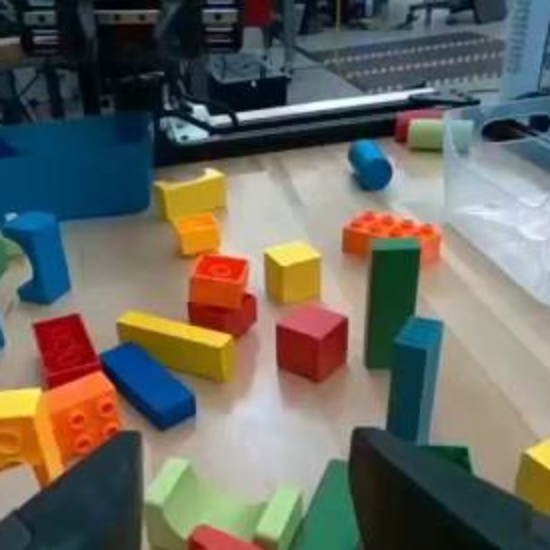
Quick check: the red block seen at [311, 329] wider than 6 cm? no
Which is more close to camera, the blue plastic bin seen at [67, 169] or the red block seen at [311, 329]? the red block
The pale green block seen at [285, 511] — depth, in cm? about 25.6 cm
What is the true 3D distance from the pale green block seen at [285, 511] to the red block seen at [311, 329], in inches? about 5.3 in
